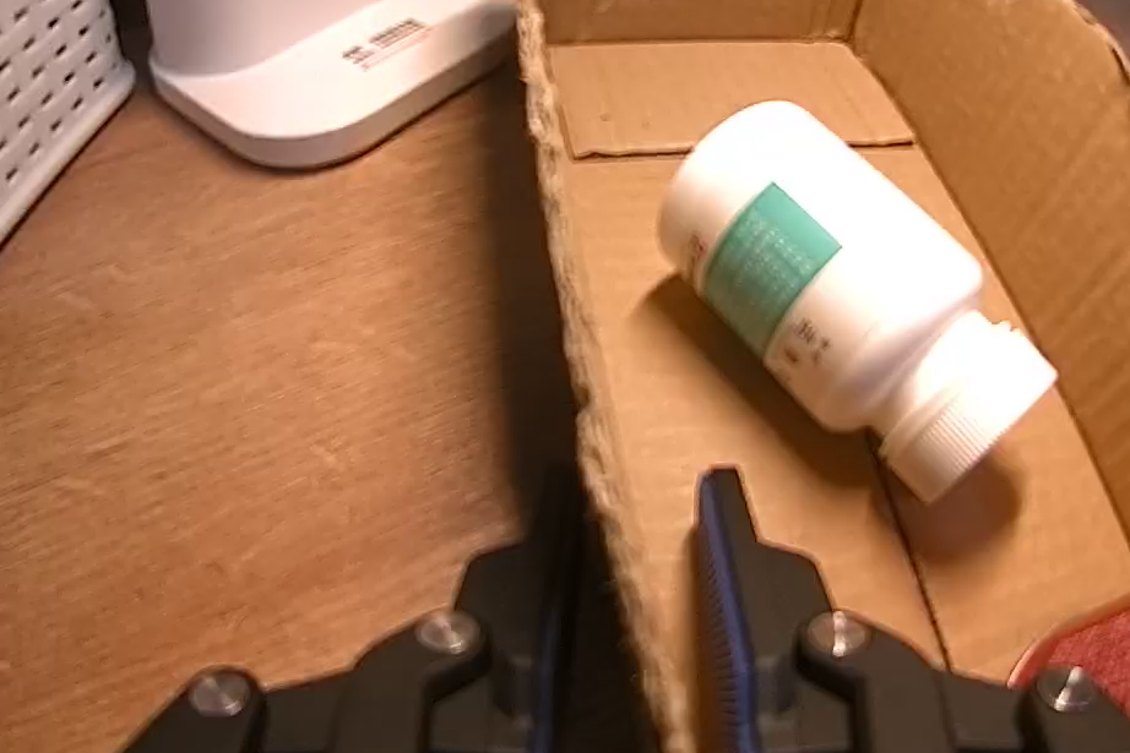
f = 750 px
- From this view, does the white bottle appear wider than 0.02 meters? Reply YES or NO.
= YES.
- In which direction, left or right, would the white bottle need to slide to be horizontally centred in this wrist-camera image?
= left
